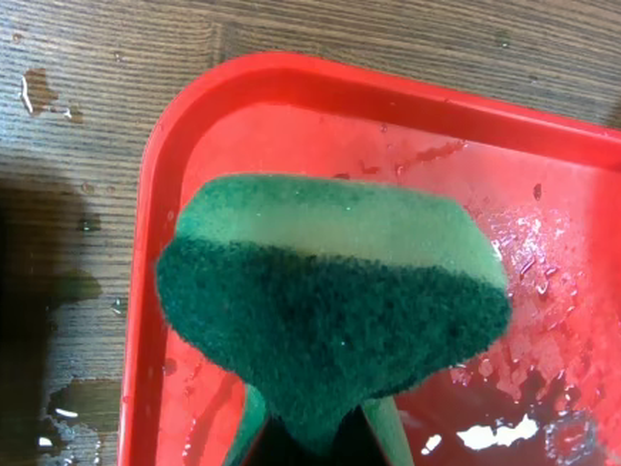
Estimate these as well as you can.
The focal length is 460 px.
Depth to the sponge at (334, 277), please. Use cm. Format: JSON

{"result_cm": 6.9}

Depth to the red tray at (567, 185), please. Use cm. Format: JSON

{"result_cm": 21.3}

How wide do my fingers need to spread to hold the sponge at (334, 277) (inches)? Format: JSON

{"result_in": 1.8}

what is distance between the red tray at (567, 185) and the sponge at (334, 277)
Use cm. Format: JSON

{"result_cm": 18.6}

